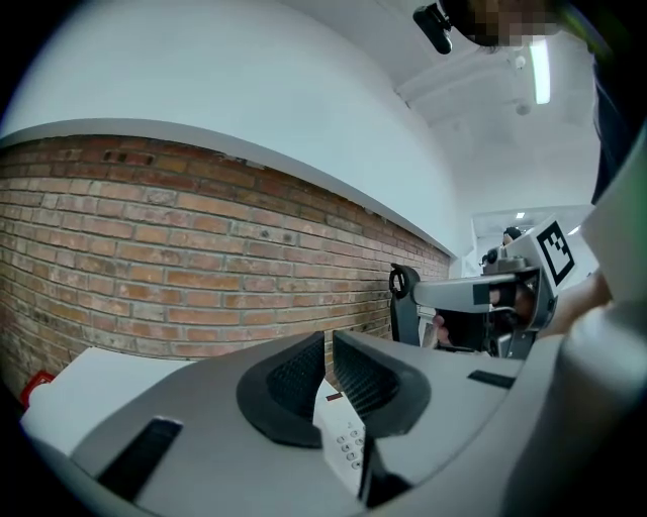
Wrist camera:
From the camera's viewpoint, the closer of point (409,272) and point (298,175) is point (298,175).
Point (286,132) is at a depth of 39.1 cm.
The distance between the camera and point (328,287) comes out to 65.8 cm.
Out of point (437,273) and point (355,175), the one further from the camera is point (437,273).
From the look of it, point (447,267) is 191.0 cm from the camera.
In the real scene, point (355,175) and point (328,287) are separated by 48.4 cm, point to point.
